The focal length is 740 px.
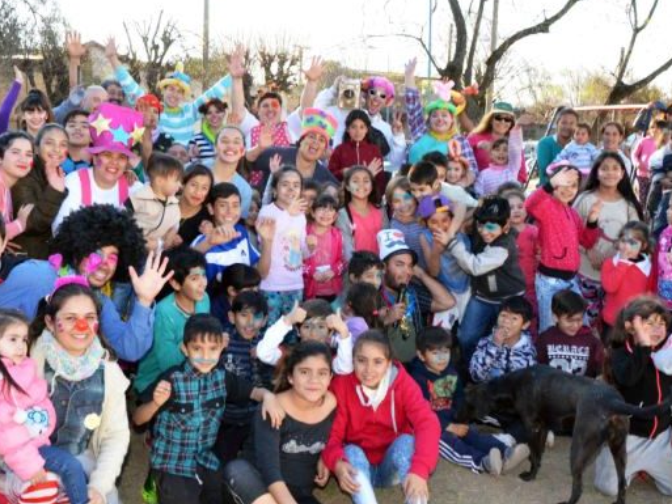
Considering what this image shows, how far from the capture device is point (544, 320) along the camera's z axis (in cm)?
529

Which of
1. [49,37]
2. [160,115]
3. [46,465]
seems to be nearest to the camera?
[46,465]

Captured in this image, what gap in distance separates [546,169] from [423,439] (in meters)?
4.18

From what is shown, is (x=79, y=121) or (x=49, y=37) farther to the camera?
(x=49, y=37)

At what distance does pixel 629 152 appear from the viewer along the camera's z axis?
9326 mm

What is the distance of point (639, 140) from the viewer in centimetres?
892

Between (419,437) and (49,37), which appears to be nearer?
(419,437)

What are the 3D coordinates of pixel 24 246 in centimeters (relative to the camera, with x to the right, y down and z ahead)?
(-186, -3, 431)

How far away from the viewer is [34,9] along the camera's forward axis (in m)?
20.0

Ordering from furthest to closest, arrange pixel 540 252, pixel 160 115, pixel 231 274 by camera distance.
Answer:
pixel 160 115
pixel 540 252
pixel 231 274

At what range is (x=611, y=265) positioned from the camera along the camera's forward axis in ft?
16.8

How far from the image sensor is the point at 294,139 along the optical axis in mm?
6749

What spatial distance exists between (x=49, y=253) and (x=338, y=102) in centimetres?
362

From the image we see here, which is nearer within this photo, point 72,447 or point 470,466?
point 72,447

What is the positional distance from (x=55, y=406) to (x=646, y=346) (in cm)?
302

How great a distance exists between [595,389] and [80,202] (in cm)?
310

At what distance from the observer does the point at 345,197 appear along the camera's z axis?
5.55 meters

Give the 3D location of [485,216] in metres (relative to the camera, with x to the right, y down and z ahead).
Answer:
(1.00, -0.24, 5.02)

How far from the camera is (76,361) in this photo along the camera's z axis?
3.25 meters

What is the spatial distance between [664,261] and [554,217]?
76 centimetres

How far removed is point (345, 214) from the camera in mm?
5406

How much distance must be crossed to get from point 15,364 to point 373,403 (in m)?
1.76

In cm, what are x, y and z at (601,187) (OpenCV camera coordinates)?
(198, -48, 565)
